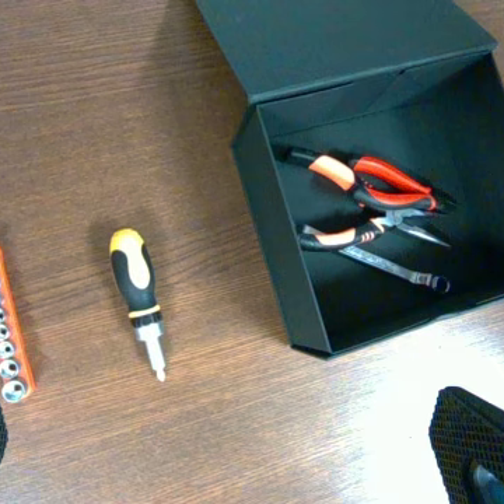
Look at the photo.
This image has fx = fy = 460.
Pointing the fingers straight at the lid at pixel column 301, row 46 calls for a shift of 6.0 cm right and 6.2 cm up.
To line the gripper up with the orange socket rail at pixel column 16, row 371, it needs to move 14.9 cm left.
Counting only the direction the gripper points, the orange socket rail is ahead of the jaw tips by 18.6 cm.
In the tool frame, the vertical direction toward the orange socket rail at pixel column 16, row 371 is down.
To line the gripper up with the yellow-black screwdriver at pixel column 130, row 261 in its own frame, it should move 6.7 cm left and 8.2 cm down.
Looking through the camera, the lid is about 33.9 cm away.
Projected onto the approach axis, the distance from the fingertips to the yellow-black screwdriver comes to 23.1 cm.
